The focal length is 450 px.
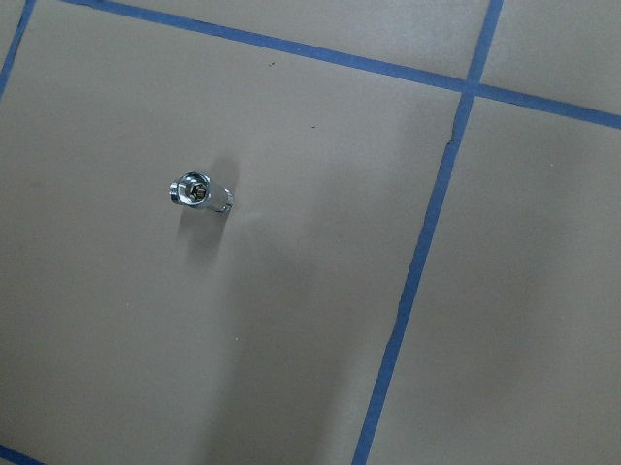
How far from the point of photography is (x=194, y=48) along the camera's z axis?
383mm

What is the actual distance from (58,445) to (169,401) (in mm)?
105

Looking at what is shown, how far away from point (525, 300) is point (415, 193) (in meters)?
0.11

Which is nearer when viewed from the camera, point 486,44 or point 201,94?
point 486,44

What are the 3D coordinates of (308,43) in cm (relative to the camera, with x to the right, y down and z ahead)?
(-0.3, -15.5, 36.9)

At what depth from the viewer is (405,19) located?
359mm

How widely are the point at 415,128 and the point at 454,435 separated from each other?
233 mm

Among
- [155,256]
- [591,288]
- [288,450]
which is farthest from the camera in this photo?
[155,256]

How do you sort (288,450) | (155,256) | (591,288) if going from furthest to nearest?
1. (155,256)
2. (288,450)
3. (591,288)

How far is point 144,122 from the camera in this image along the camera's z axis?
385mm

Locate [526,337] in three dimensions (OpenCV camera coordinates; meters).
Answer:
(0.157, 0.078, 0.328)

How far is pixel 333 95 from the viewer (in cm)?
36.2

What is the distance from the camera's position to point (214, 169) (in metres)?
0.37

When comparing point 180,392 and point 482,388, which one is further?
point 180,392

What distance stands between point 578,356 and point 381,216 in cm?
17.3

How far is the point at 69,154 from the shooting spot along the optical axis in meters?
0.39

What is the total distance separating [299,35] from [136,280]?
0.24 m

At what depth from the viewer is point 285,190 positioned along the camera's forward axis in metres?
0.36

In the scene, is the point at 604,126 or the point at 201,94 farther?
the point at 201,94

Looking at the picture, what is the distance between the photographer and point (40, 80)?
40.3cm

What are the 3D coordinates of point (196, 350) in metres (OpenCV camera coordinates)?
(-0.093, 0.097, 0.363)

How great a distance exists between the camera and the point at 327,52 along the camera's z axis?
1.199ft

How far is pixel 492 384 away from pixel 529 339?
0.04 m
